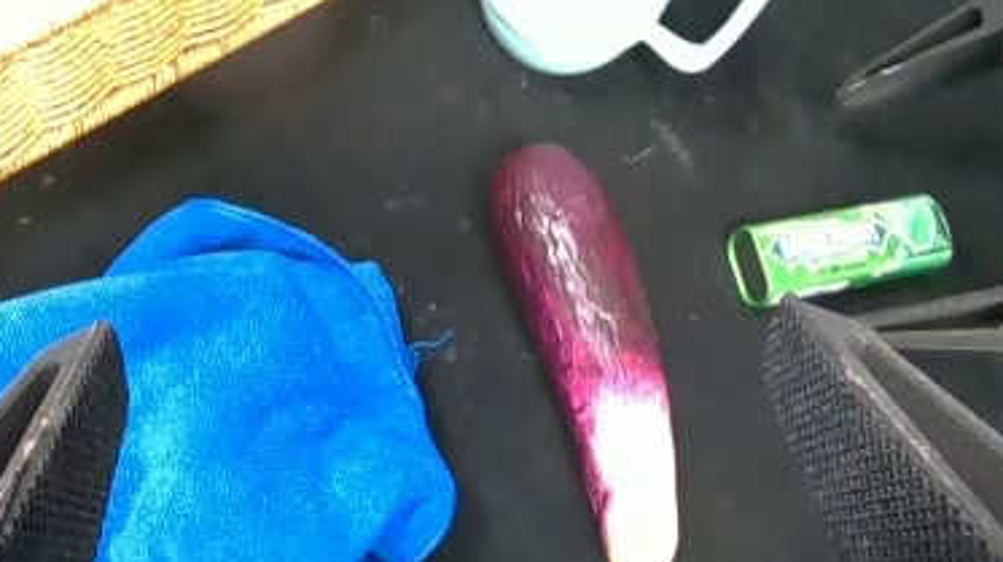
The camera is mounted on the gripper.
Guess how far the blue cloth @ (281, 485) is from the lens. Approximately 25.1 cm.
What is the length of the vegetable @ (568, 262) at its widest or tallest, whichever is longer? Approximately 15.1 cm.
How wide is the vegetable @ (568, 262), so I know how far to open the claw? Approximately 3.4 cm.
